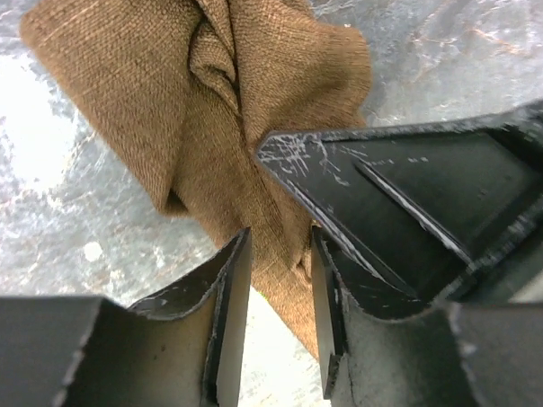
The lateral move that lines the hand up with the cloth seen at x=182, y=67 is 3.4 centimeters left.
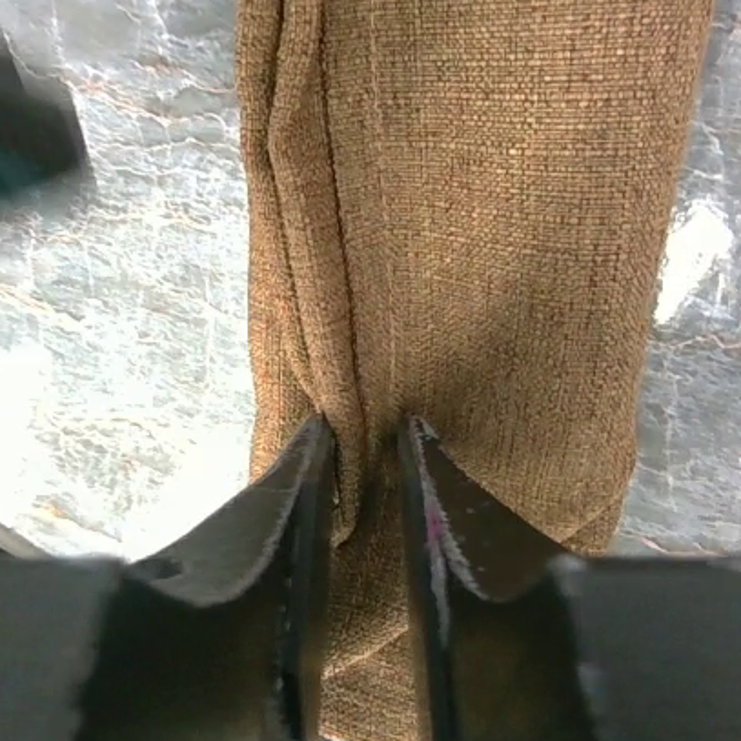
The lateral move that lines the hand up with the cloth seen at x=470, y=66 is 1.9 centimeters right.
